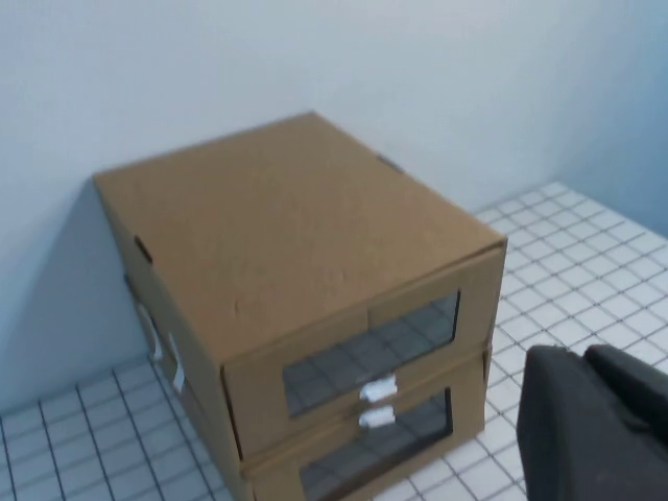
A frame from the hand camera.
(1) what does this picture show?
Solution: a brown cardboard box with dark window panels on its front sits on a white tiled floor by a pale wall, with a dark gripper at the lower right.
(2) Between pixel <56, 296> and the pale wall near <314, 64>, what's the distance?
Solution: Roughly 40.9 centimetres.
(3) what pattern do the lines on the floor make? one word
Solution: grid
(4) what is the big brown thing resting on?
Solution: it's resting on the tiled floor.
